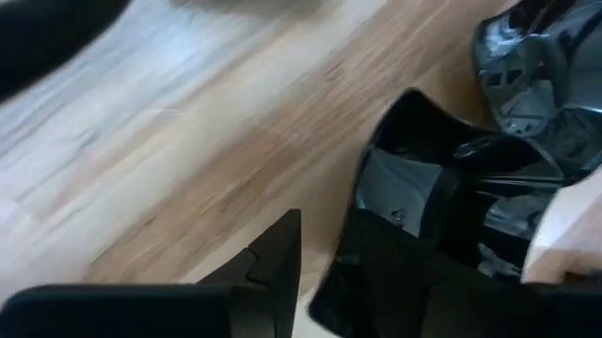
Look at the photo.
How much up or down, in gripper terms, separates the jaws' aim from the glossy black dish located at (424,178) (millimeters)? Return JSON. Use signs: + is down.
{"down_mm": -15}

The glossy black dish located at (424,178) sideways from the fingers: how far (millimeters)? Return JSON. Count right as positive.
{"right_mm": 35}

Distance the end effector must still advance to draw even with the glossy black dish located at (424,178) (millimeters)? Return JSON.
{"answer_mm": 8}

